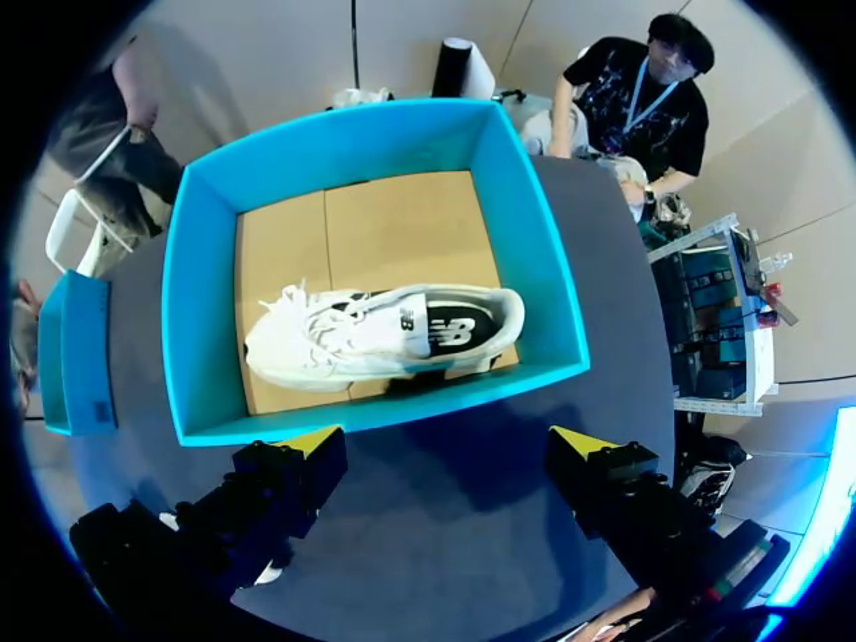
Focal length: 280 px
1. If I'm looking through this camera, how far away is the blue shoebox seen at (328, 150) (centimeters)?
Estimated at 26.0cm.
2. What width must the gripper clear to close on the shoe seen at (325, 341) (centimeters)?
I'd say 7.8cm.
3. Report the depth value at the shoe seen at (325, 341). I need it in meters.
About 0.234m from the camera.
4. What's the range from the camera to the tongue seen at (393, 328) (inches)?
Roughly 8.9in.
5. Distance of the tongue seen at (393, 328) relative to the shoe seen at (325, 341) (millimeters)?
That's roughly 66mm.
